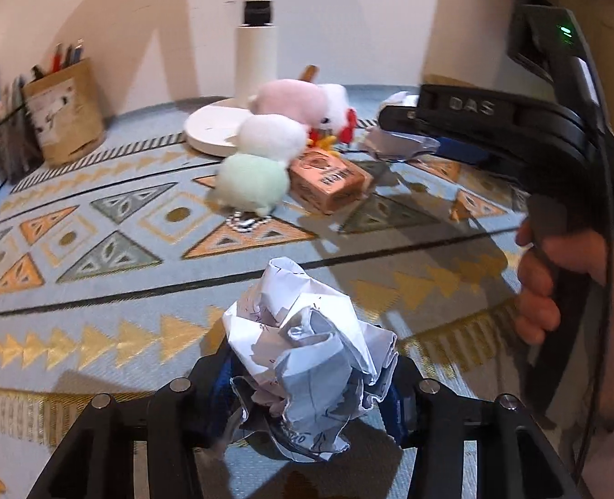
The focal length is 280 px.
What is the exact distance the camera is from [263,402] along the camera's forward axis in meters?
0.083

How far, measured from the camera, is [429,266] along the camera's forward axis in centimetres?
16.8

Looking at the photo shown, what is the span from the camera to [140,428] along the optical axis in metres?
0.058

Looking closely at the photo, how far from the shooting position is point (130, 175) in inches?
8.53

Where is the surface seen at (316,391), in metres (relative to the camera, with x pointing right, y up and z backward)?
(0.003, -0.042, -0.076)

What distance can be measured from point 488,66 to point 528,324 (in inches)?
20.36

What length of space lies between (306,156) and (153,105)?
0.263 metres

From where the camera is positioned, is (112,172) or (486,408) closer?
(486,408)

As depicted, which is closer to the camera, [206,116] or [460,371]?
[460,371]

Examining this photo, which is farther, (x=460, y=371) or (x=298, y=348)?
(x=460, y=371)

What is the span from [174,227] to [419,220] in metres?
0.175

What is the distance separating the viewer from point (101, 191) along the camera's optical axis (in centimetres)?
20.0

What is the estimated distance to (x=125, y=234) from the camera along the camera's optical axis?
6.57 inches

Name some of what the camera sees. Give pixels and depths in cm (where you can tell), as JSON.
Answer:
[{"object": "brown pen holder", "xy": [65, 110]}, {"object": "patterned tablecloth", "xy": [78, 247], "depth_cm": 15.5}, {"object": "small pink box", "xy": [329, 179], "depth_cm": 18.9}, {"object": "white crumpled paper ball", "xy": [306, 347], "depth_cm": 7.4}]

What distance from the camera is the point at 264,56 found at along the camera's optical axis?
0.244m

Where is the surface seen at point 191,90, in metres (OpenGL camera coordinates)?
(-0.154, 0.216, -0.311)

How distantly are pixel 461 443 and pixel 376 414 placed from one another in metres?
0.063

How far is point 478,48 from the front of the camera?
33.5 cm
